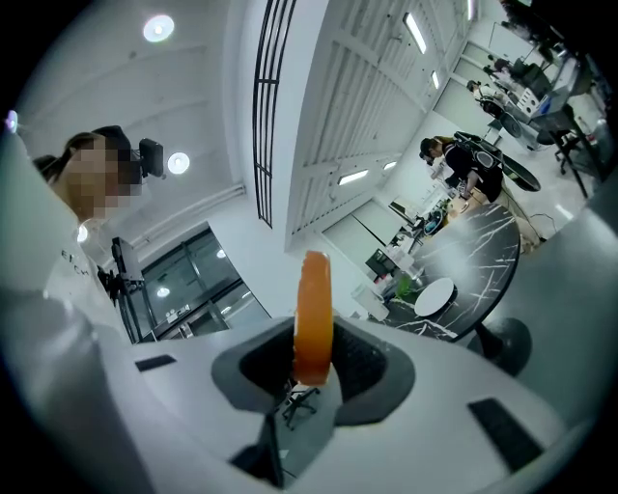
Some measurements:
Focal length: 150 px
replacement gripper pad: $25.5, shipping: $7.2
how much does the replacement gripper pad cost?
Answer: $25.5
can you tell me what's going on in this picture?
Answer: a gripper is holding up an orange object in a bright indoor workspace, with a dark round table and several people in the background.
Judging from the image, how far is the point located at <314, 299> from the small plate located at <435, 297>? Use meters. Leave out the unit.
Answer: 0.50
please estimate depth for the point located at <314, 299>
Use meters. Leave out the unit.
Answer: 0.09
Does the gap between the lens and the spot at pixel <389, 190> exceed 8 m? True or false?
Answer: false
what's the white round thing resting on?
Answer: the dark marbled table
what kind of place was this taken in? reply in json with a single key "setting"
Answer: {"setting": "indoor lab or workshop"}
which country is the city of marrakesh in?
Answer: morocco
